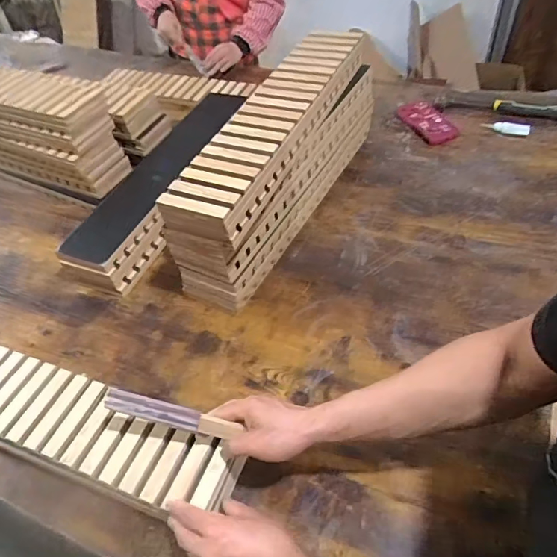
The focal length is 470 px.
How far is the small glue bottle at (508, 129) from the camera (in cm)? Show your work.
Opposite edges: (480, 124), (530, 132)
True span: about 10.6 cm
Span in pixels = sqrt((530 - 480)^2 + (132 - 124)^2) = 51 px
Depth = focal length * true span / span in pixels = 470 * 10.6 / 51 = 97.7 cm
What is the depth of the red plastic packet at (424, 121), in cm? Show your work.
Opposite edges: (406, 104), (449, 141)
True span: about 13.3 cm
Span in pixels = sqrt((449 - 406)^2 + (141 - 104)^2) = 57 px
Depth = focal length * true span / span in pixels = 470 * 13.3 / 57 = 109.7 cm
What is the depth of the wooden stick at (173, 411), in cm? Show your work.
Opposite edges: (104, 396), (239, 433)
True span: about 16.8 cm
Span in pixels = sqrt((239 - 104)^2 + (433 - 396)^2) = 140 px
Depth = focal length * true span / span in pixels = 470 * 16.8 / 140 = 56.4 cm
